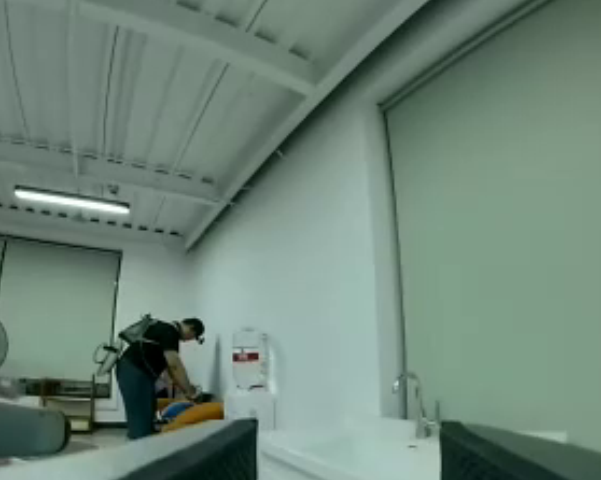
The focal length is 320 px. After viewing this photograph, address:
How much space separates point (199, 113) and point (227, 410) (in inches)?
85.03

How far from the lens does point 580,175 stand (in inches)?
34.85

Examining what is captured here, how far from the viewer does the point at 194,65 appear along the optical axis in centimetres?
199.2

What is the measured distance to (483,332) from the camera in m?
1.103

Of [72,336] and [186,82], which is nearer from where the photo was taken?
[186,82]

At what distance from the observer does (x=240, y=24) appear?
5.652 feet

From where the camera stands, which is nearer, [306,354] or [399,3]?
[399,3]

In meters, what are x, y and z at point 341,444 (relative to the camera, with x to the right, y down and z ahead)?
(0.148, 0.815, 1.147)

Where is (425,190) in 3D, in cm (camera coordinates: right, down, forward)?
(60.3, -24.8, 150.6)

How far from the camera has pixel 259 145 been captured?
2654 mm

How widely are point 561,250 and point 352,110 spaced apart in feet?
4.628

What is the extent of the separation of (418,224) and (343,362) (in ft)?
2.573

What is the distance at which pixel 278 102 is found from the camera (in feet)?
7.617

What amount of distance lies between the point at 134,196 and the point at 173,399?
8.229 feet

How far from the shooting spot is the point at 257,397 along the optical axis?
6.688 ft

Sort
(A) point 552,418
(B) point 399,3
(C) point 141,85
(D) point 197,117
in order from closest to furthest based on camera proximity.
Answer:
(A) point 552,418 → (B) point 399,3 → (C) point 141,85 → (D) point 197,117

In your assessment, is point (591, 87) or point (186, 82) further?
point (186, 82)

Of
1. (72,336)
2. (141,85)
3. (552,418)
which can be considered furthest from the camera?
(72,336)

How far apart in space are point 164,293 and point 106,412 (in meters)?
1.812

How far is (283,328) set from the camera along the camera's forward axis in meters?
2.136

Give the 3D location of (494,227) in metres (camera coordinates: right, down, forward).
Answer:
(0.766, -0.060, 1.156)

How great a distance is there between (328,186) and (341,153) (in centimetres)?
21.0

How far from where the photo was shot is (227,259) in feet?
11.091
